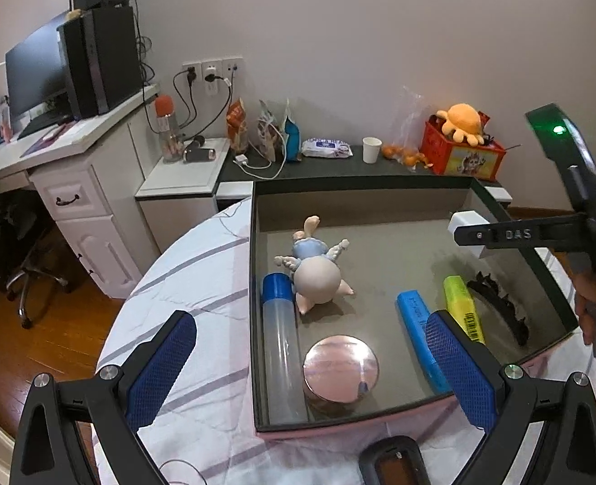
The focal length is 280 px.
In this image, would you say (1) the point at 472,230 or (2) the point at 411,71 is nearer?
(1) the point at 472,230

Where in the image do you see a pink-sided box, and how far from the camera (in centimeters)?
[360,423], 14.0 centimeters

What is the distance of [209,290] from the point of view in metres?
0.25

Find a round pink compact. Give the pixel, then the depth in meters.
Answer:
[342, 369], 0.153 meters

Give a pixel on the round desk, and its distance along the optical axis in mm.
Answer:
(207, 260), 281 mm

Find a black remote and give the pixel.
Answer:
[395, 480]

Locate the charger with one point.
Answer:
(464, 220)

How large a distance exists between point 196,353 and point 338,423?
13.2 centimetres

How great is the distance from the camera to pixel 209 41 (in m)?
0.82

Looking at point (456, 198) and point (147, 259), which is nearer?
point (456, 198)

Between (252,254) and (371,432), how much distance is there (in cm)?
16.7

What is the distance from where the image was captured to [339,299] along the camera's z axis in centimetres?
24.8

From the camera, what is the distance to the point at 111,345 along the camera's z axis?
208 mm

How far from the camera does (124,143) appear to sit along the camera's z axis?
0.76 meters

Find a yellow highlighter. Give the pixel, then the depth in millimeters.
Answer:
(463, 308), 215 millimeters

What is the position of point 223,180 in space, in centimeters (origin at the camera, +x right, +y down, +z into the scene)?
(-26.6, -21.9, 95.1)

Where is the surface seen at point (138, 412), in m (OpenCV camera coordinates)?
(-0.048, 0.051, 0.062)

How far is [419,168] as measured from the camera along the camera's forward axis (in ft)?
3.37

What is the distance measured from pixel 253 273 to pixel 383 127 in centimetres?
108.0

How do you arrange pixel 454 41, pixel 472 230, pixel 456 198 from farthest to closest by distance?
pixel 454 41 > pixel 456 198 > pixel 472 230

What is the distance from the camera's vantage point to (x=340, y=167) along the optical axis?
101.0 centimetres

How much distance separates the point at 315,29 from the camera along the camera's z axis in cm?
80.8

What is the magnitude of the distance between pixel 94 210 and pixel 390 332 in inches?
34.09
